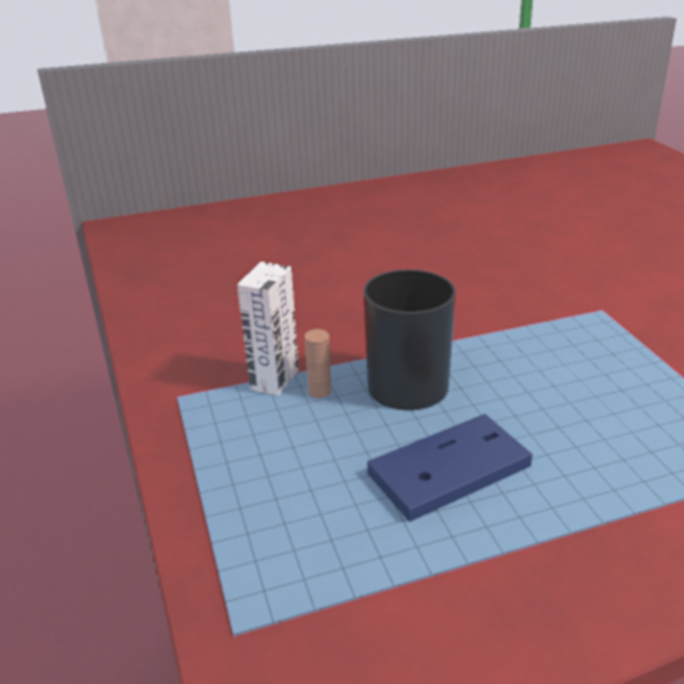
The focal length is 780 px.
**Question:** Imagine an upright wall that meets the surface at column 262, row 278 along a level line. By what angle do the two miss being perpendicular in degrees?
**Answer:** 0

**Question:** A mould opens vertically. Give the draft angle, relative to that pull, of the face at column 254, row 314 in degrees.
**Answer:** 0

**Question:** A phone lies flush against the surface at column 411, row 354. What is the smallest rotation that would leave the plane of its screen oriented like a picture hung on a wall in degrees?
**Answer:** 1

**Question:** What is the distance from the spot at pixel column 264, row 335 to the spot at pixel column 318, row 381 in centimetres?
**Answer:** 6

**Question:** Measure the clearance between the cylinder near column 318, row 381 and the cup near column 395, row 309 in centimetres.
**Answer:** 3

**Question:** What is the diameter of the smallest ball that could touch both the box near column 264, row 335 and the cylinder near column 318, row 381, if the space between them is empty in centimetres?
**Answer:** 2

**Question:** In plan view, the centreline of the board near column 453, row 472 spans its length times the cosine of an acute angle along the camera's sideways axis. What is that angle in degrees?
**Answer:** 29

